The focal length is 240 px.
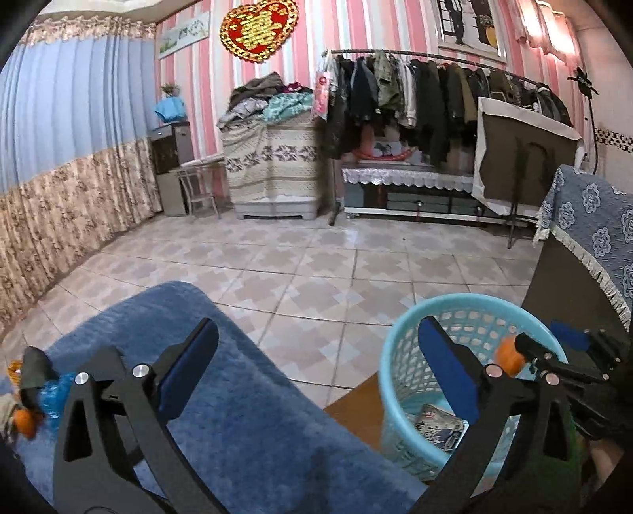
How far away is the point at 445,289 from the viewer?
1.08 metres

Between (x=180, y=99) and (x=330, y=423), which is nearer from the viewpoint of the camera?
(x=330, y=423)

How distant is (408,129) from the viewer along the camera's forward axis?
174.2 cm

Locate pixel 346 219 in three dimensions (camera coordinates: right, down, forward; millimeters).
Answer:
(242, -259, 1937)

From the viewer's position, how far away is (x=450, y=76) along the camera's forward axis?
46.58 inches

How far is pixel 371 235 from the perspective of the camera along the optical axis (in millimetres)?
1663

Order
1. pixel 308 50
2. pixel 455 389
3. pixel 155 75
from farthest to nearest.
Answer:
pixel 155 75 → pixel 308 50 → pixel 455 389

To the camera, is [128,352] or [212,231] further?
[212,231]

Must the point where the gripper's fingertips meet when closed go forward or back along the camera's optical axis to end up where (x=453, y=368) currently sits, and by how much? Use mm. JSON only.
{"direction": "back", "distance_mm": 58}

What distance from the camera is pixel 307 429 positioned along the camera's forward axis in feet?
0.58

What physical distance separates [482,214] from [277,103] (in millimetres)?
1836

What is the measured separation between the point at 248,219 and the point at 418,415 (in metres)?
1.99

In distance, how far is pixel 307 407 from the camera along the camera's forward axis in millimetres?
227

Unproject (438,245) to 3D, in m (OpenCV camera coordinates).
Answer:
(0.807, -0.045, 1.483)

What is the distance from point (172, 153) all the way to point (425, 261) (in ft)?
8.34

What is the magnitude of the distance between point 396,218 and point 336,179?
593mm

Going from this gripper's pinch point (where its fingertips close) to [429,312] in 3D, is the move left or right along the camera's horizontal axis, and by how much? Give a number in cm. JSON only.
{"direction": "right", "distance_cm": 14.8}

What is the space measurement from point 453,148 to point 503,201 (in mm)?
666

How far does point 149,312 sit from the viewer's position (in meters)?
0.28

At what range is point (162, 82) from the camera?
1.95 metres

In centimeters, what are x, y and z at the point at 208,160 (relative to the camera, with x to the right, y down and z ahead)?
(-94.4, -80.4, 189.3)

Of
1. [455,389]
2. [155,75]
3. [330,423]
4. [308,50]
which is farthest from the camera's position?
[155,75]

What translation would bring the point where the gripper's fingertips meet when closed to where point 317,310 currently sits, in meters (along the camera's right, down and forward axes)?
(0.007, 0.215, 0.904)

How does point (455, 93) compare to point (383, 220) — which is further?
point (383, 220)

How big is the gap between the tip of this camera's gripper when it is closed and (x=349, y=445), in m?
0.14

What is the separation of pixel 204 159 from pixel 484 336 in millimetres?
2230

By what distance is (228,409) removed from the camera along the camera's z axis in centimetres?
17.8
